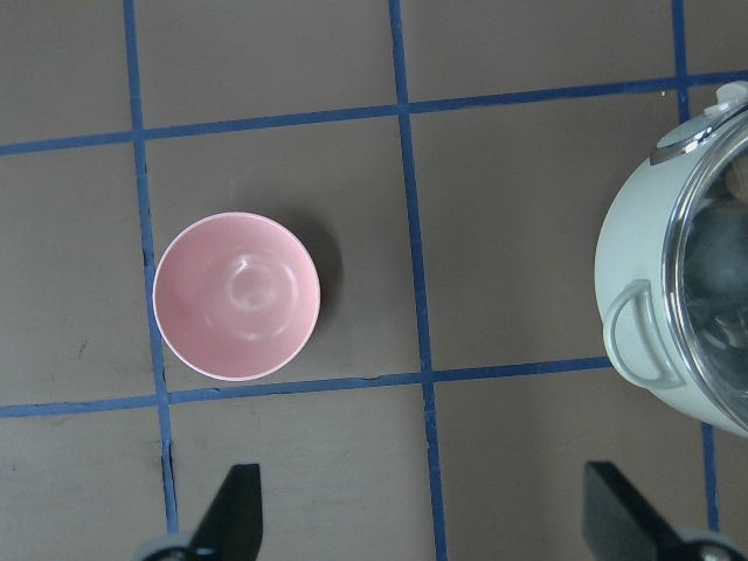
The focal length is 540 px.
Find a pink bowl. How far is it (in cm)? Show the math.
Position in the image: (237, 283)
Endpoints: (236, 213), (236, 380)
Apparent size = 380 − 213 = 167 px
Physical size ≈ 13.4 cm
Distance = focal length × physical size ÷ apparent size = 540 × 13.4 ÷ 167 = 43.3 cm
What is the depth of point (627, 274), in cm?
38.8
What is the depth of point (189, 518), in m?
0.491
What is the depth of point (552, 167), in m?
0.474
